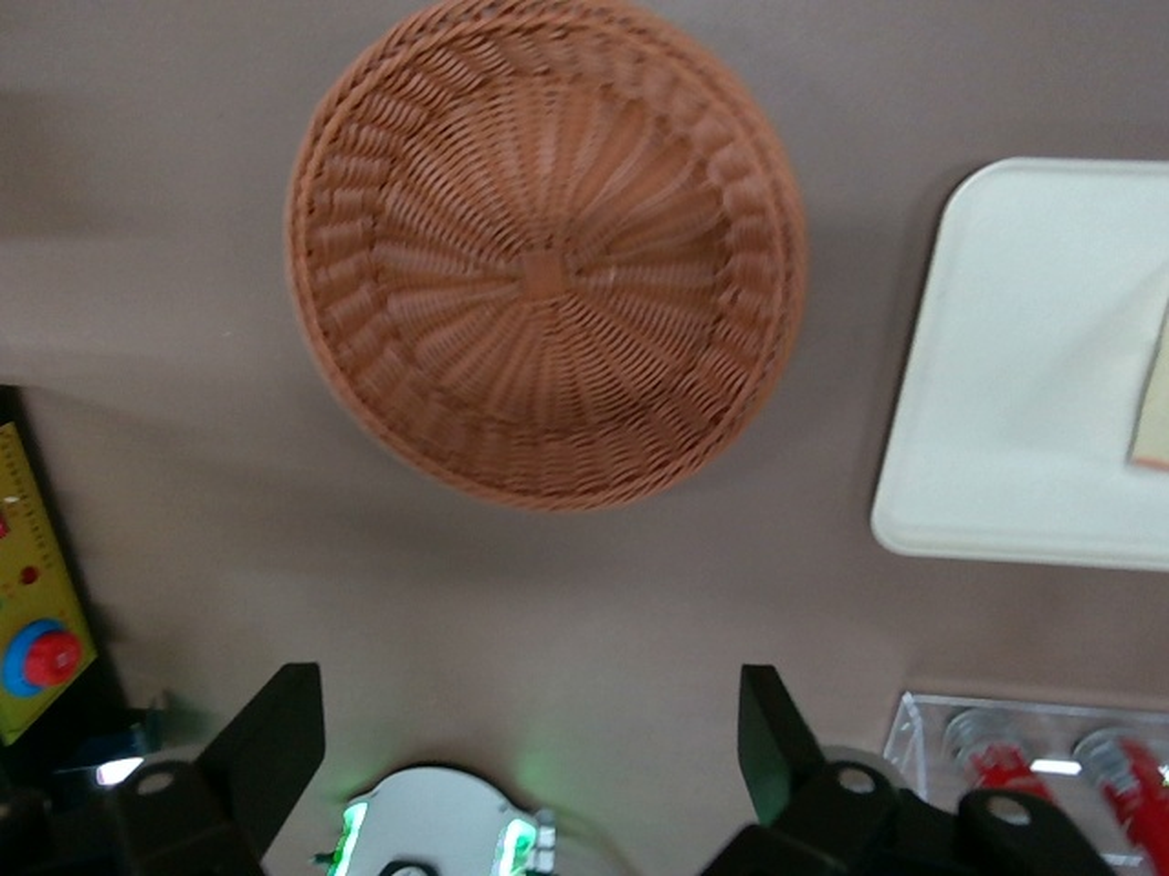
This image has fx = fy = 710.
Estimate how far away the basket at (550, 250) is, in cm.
39.3
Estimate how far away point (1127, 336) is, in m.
0.438
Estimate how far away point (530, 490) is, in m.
0.465
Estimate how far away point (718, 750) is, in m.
0.633
